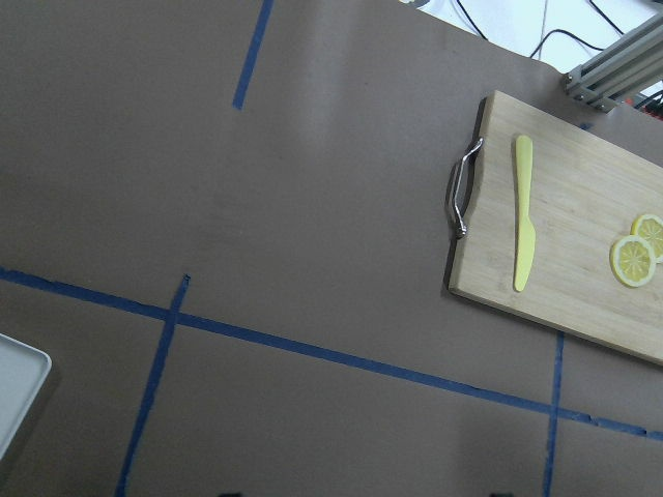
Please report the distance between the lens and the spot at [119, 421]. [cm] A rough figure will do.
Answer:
39 cm
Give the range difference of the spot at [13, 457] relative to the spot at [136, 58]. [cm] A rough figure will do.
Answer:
-8 cm
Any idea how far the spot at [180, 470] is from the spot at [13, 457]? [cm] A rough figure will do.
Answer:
12 cm
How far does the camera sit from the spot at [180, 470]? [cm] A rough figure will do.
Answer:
40 cm
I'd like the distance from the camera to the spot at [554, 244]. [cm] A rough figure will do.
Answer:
53 cm
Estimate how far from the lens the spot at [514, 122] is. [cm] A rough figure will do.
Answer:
55 cm
